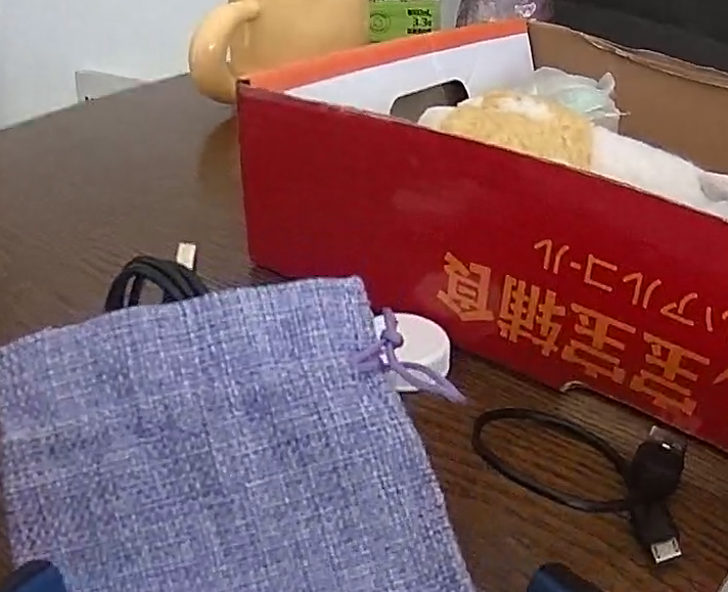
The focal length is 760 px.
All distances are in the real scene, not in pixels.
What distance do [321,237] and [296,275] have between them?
0.080 feet

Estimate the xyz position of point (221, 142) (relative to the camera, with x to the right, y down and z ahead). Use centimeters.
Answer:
(-8.0, -8.9, 42.7)

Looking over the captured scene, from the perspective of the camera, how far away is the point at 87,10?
4.007ft

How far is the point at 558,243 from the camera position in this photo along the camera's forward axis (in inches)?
7.94

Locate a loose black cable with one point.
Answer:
[582,472]

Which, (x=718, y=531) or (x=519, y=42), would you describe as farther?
(x=519, y=42)

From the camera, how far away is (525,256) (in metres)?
0.211

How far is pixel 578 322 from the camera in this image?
209 millimetres

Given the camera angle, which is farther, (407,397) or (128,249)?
(128,249)

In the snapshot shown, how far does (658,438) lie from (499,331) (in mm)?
58

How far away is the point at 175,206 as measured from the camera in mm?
346

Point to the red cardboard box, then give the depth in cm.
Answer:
(500,268), 21.8 cm

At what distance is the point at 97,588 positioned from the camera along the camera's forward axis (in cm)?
13.4

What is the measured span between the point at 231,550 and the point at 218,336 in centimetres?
4.8

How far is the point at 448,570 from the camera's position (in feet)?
0.477

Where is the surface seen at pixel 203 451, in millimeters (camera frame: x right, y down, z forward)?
(-34, 33, 155)

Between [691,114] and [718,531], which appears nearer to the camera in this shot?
[718,531]

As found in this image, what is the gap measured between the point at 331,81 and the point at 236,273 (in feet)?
0.276

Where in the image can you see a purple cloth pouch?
[236, 503]

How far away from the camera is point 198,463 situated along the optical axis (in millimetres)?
154
